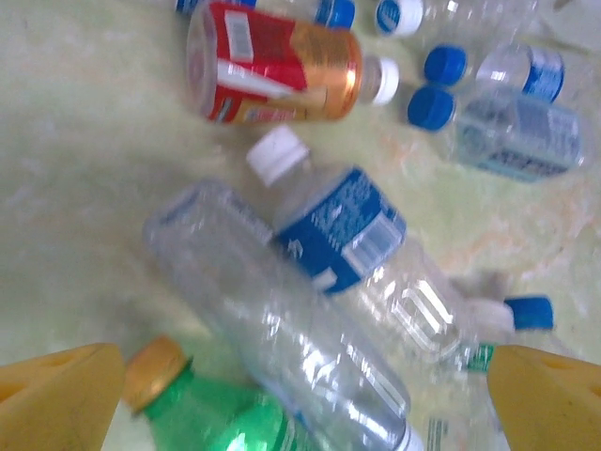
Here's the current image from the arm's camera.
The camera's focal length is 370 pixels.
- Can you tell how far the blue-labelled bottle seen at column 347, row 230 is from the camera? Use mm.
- 182 mm or so.
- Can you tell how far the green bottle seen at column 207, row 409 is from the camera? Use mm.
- 152 mm or so.
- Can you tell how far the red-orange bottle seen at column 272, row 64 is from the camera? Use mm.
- 191 mm or so.
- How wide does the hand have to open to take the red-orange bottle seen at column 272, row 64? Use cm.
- About 5.3 cm, judging by the image.
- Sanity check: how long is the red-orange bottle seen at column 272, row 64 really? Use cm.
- Roughly 13.5 cm.
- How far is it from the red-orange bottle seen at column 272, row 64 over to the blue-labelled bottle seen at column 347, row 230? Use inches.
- 3.7 in or so.
